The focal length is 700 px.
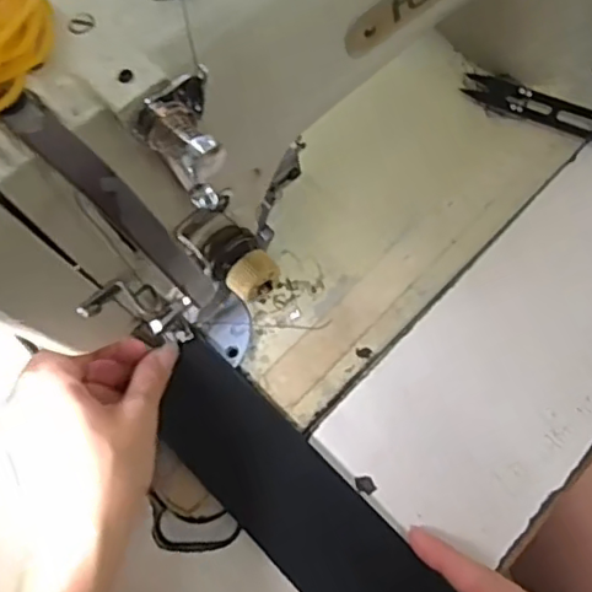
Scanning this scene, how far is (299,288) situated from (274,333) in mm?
30

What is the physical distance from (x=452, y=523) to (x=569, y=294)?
0.470 ft

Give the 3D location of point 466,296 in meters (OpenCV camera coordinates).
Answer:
(0.100, 0.000, 0.401)

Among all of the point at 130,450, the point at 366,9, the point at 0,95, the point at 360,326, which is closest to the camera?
the point at 0,95

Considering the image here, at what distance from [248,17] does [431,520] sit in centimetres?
26.2

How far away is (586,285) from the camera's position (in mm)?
394

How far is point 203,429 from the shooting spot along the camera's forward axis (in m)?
0.38

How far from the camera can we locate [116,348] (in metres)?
0.40

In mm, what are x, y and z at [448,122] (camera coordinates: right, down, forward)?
(98, -112, 433)

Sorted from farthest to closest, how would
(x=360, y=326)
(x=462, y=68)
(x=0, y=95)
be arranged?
(x=462, y=68) > (x=360, y=326) > (x=0, y=95)

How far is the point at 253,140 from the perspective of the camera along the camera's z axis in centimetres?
26.4

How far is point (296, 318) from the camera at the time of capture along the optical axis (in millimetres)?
411

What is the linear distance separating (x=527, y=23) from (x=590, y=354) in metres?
0.20

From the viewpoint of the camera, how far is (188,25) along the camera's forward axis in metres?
0.21

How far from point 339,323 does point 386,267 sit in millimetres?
43

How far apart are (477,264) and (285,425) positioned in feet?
0.46

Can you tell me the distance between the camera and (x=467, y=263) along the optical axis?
0.41m

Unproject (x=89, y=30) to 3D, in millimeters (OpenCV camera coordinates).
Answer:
(-62, -82, 219)

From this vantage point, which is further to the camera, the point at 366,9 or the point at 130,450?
the point at 130,450

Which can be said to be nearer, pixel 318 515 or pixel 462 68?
pixel 318 515

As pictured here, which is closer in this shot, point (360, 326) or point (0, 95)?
point (0, 95)

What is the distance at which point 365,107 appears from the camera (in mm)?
448

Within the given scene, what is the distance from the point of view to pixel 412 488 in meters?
0.37
